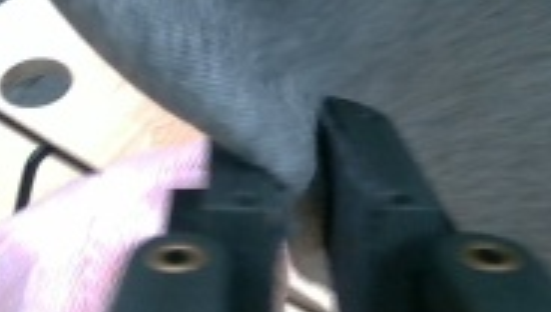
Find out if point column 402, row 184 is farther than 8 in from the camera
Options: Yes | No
No
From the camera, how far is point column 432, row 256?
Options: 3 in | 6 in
3 in
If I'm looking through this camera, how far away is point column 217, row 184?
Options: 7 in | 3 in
3 in
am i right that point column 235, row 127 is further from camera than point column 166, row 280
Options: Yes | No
Yes
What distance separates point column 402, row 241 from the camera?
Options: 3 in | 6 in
3 in
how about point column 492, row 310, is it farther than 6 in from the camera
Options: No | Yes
No
